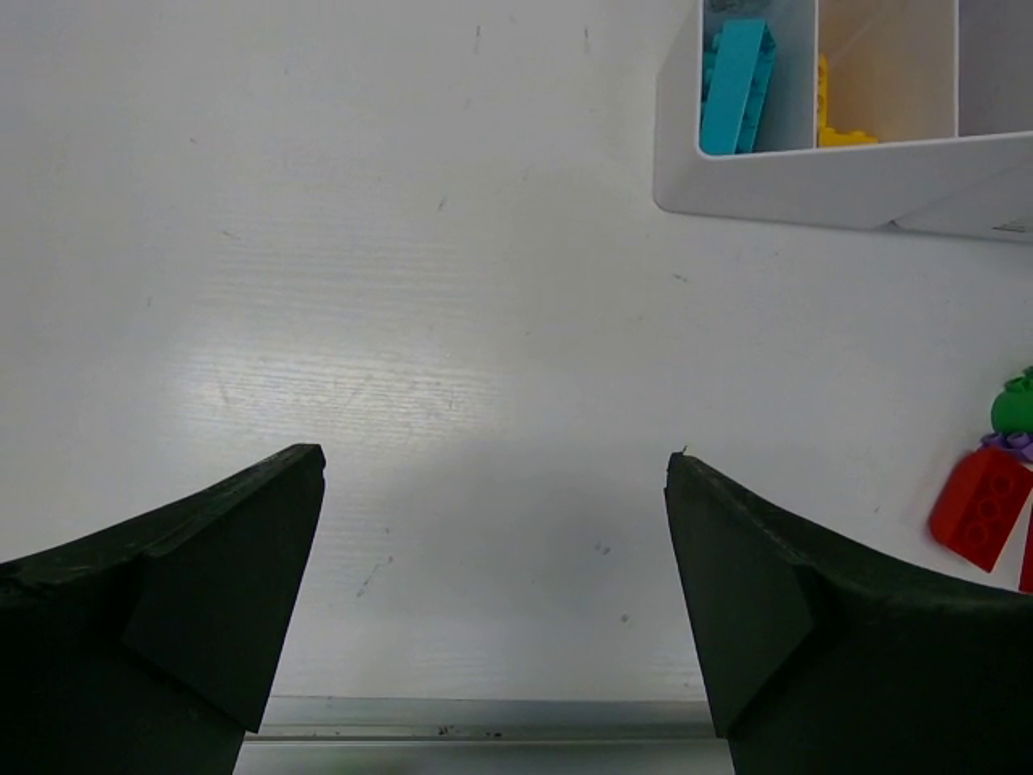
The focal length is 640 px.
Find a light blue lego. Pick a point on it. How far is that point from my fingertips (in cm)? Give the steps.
Where the fingertips would meet: at (490, 464), depth ≈ 14.9 cm
Light blue lego: at (740, 57), depth ≈ 29.5 cm
Ahead = object depth - fingertip depth = 29.5 - 14.9 = 14.6 cm
Right of the fingertips ≈ 11.1 cm
Down from the fingertips ≈ -17.4 cm
Total distance = sqrt(ahead^2 + right^2 + down^2) = sqrt(14.6^2 + 11.1^2 + (-17.4)^2) = 25.3 cm
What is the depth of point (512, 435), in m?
0.351
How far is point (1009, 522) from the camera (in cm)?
35.1
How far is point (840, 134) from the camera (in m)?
0.312
